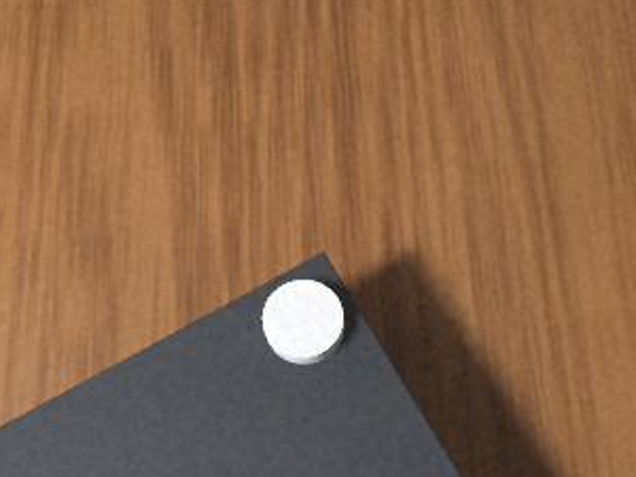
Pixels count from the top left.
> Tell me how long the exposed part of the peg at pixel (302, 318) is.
~0.9cm
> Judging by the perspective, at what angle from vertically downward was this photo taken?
~22 degrees
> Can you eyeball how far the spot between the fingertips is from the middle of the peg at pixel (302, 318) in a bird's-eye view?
~7.9cm
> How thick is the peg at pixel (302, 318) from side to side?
~2.7cm
